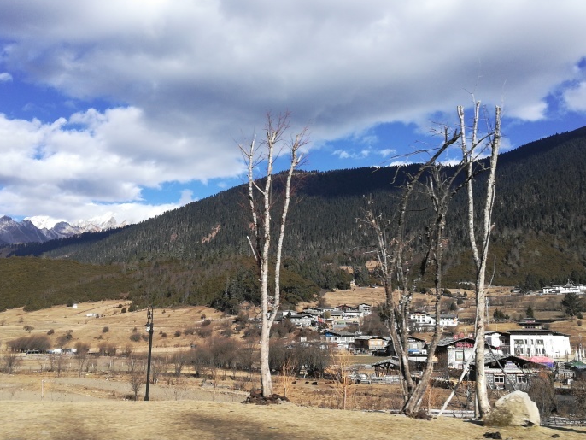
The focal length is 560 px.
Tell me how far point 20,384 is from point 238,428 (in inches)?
1733

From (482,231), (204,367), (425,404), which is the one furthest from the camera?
(204,367)

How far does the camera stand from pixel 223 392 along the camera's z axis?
48.7 meters

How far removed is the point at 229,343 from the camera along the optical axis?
256 ft

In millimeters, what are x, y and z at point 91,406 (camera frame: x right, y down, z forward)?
(-6067, 5593, 17016)

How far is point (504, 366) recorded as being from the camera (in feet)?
228

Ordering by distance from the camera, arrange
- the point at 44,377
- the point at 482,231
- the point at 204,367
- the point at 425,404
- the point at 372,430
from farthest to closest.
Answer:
the point at 204,367 → the point at 44,377 → the point at 425,404 → the point at 482,231 → the point at 372,430

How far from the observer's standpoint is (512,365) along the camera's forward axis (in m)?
72.1

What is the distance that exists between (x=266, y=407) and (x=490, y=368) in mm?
61929

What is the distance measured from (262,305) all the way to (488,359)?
56791mm

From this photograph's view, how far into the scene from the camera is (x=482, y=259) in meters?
18.0

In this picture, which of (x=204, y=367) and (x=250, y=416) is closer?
(x=250, y=416)

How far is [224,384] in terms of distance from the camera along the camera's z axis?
2277 inches

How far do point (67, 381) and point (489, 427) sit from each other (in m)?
48.4

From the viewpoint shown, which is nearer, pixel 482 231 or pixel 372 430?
pixel 372 430

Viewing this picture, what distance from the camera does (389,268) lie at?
920 inches

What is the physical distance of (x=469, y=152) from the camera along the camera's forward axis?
19.7 m

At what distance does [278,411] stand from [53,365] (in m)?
58.5

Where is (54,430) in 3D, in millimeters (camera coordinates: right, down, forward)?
(-5328, 4673, 12598)

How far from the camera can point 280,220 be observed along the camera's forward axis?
77.9ft

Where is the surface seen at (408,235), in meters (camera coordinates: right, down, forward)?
(5.05, 0.66, 24.86)

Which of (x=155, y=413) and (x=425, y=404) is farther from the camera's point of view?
(x=425, y=404)

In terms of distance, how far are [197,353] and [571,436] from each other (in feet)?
204
